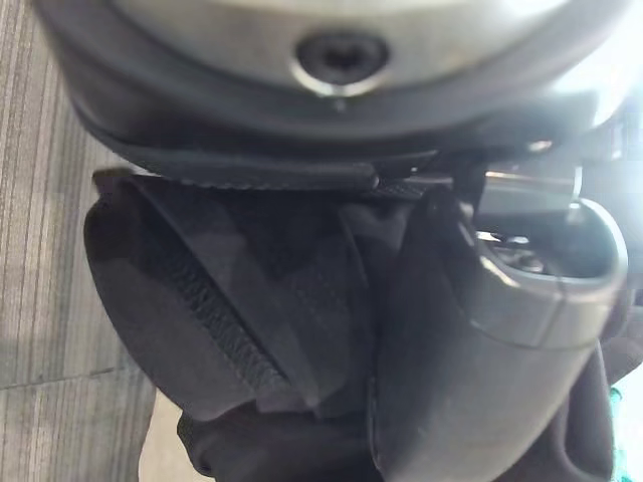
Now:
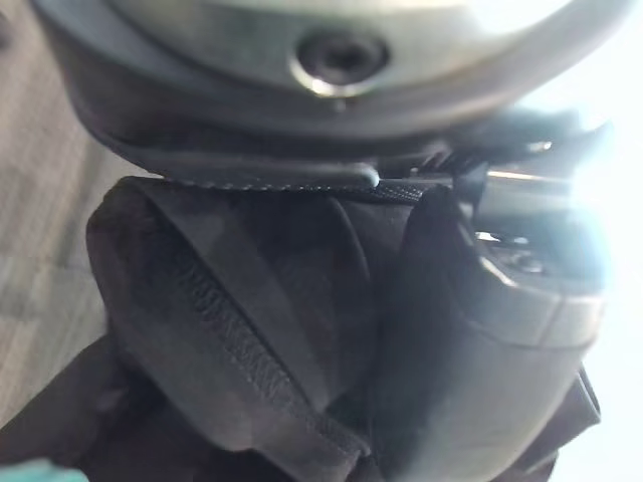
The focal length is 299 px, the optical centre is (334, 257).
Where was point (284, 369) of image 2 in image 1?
moved
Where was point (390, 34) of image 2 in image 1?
moved
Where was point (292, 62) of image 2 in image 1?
moved
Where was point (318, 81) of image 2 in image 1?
moved
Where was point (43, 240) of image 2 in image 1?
[35, 366]
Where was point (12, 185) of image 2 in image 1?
out of view
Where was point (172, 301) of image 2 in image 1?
moved
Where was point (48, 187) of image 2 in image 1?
[25, 313]
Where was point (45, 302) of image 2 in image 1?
[55, 422]
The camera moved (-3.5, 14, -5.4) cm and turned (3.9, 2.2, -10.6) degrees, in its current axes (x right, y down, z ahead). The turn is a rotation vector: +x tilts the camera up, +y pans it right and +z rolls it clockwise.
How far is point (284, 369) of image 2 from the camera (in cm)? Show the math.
Match in image 1: it moved, so can't triangulate
Depth: about 7.2 cm
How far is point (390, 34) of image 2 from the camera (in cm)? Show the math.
Match in image 1: it moved, so can't triangulate
Depth: about 3.8 cm
